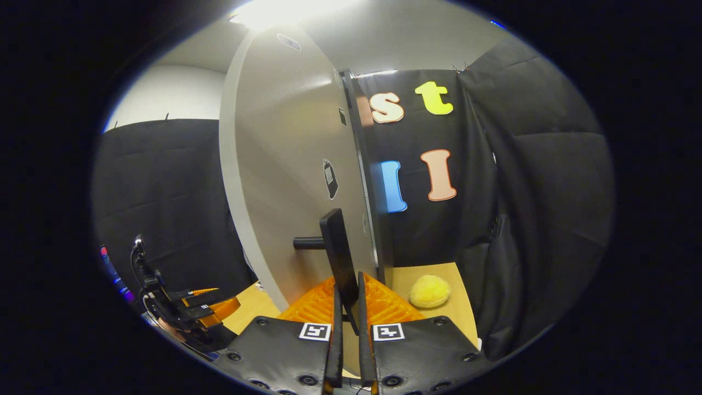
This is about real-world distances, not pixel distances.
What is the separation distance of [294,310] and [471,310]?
26.18 inches

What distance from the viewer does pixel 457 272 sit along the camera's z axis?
65.2 centimetres

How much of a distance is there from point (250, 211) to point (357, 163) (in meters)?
0.276

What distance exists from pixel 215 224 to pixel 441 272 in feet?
5.350

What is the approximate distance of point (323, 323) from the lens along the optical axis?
0.227 feet

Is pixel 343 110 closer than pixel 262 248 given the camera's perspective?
No

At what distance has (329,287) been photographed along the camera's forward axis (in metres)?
0.111

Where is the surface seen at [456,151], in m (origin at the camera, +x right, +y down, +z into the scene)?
(0.523, -0.290, 0.738)

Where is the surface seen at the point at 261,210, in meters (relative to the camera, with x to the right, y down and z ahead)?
(-0.053, 0.006, 0.093)

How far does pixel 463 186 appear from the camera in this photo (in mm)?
763

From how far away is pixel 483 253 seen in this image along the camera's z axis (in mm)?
693

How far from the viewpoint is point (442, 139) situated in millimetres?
747

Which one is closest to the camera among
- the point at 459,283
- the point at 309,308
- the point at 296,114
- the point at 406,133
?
the point at 309,308

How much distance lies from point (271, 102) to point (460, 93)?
1036 millimetres

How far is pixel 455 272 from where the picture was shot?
66.0cm

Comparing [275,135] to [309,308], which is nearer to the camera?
[309,308]

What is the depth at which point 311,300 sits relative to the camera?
0.304 ft

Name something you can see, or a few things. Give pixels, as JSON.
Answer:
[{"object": "door handle", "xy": [337, 255]}]
